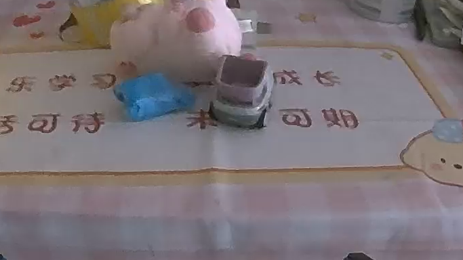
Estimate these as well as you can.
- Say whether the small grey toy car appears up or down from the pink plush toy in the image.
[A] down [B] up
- A
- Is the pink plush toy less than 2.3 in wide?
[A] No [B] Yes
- A
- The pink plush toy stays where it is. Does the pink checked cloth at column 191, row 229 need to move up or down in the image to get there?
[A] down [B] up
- B
